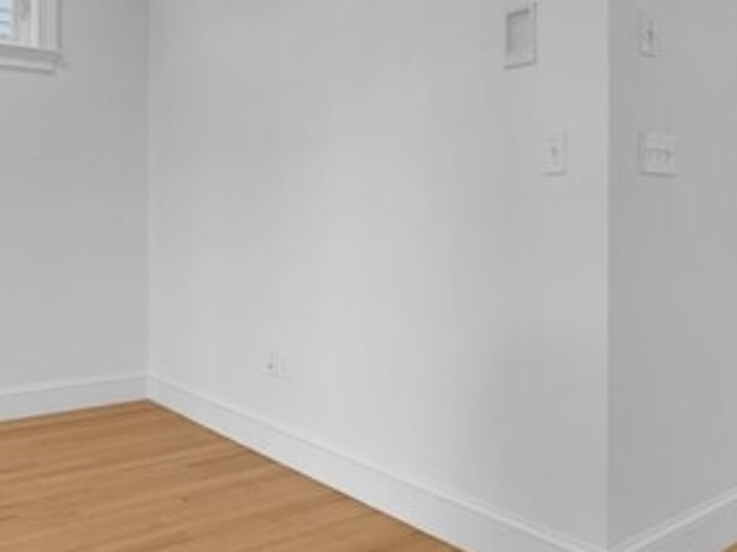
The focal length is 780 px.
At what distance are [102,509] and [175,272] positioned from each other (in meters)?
1.62

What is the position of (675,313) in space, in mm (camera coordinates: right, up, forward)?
(885, -106, 2149)

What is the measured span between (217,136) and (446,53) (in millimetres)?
1709

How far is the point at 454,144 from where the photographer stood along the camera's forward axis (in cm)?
241

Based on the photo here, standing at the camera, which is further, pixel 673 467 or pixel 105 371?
pixel 105 371

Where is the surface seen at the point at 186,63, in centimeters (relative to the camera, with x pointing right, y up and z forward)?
(-93, 112, 411)

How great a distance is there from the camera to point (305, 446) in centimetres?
320

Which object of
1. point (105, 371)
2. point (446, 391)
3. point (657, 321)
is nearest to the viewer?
point (657, 321)

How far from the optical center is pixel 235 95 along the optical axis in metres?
3.65

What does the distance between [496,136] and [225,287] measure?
1.95 metres

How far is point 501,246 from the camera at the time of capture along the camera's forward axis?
2.26 meters

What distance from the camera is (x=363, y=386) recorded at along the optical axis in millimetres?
2876

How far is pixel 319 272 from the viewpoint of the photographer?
311 centimetres

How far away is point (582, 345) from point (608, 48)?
783mm

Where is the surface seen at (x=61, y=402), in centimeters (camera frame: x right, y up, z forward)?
(-160, -65, 440)

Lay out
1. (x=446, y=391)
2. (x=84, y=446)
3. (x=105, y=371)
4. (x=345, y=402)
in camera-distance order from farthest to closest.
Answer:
1. (x=105, y=371)
2. (x=84, y=446)
3. (x=345, y=402)
4. (x=446, y=391)

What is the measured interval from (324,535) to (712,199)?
163 cm

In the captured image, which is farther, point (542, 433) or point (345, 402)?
point (345, 402)

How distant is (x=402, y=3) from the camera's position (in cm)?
259

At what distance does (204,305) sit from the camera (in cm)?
403

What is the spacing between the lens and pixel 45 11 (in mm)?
4259

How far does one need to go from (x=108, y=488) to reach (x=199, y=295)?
3.85ft
